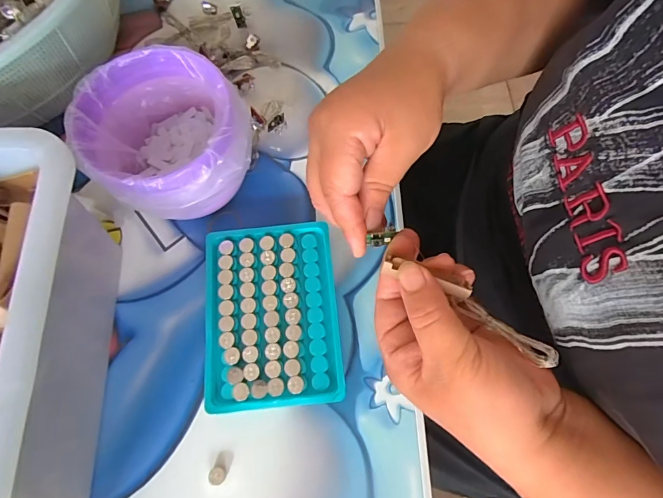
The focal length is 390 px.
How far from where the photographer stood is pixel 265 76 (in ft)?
1.224

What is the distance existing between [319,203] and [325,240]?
71mm

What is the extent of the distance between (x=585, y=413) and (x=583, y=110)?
0.509 feet

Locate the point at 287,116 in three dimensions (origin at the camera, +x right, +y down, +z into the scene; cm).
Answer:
(-4.0, -12.2, 36.2)

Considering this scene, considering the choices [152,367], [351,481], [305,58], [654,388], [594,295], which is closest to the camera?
[654,388]

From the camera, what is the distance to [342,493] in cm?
25.9

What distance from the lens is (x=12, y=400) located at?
180mm

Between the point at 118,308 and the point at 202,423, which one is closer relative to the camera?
the point at 202,423

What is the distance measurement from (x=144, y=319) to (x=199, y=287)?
0.048 m

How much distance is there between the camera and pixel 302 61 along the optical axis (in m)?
0.383

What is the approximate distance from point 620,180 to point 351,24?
0.318m

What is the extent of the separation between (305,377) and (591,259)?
0.187 m

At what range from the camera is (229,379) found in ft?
0.876

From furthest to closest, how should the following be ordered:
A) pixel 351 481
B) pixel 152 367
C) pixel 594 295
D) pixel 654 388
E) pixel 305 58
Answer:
1. pixel 305 58
2. pixel 152 367
3. pixel 351 481
4. pixel 594 295
5. pixel 654 388

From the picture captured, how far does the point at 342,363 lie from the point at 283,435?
64 millimetres

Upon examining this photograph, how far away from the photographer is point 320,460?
269 mm

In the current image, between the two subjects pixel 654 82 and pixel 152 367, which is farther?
pixel 152 367

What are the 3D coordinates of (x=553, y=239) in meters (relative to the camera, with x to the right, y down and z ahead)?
(0.120, -0.005, 0.211)

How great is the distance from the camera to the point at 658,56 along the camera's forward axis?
0.173 metres

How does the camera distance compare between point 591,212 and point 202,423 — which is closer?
point 591,212

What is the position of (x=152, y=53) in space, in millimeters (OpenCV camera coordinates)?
(-128, -139, 278)

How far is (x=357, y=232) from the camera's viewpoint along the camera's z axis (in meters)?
0.227

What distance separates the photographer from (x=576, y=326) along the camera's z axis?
0.653ft
